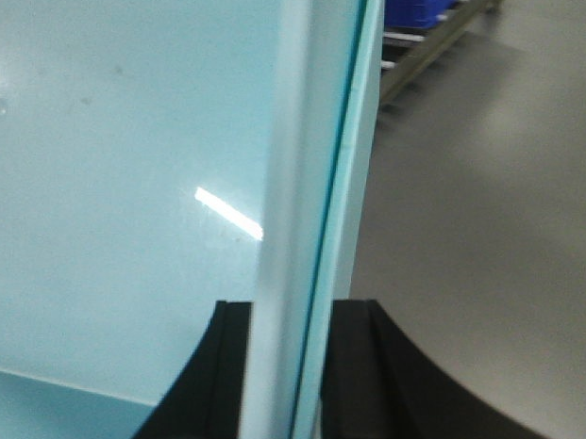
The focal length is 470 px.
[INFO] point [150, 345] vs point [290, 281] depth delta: 5.2 inches
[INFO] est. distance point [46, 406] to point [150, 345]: 2.0 inches
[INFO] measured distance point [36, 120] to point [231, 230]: 4.2 inches
